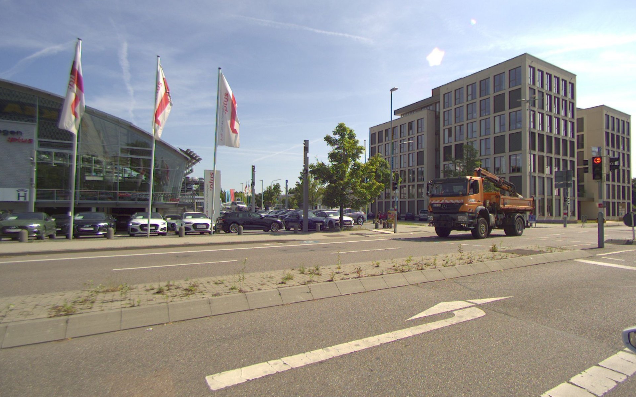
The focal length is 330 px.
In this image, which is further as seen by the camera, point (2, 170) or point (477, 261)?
point (2, 170)

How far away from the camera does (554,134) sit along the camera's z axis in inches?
2288

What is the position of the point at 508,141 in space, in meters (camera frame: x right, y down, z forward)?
(32.32, -9.21, 55.33)

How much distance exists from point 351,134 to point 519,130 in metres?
44.3

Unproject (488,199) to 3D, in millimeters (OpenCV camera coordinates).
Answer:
(9200, 86, 17632)

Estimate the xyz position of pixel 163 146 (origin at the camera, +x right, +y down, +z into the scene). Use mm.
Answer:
(-15657, -5011, 33300)

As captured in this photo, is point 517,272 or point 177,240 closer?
point 517,272

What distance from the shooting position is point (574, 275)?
6627 millimetres

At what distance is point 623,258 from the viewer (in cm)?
898

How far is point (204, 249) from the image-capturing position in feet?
37.4

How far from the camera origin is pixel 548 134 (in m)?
57.4

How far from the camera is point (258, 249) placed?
1146cm

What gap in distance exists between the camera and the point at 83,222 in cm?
1620

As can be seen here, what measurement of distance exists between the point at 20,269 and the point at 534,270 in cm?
1161

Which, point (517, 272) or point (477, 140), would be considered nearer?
point (517, 272)

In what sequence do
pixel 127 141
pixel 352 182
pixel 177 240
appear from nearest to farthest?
1. pixel 177 240
2. pixel 352 182
3. pixel 127 141

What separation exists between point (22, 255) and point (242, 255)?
6745 millimetres

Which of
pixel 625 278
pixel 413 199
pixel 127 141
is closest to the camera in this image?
pixel 625 278

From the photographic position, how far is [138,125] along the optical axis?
31.3 metres

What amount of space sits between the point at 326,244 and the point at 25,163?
2955cm

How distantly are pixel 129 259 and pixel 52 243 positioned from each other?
5.63m

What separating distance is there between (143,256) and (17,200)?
26.8m

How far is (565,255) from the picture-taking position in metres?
9.06
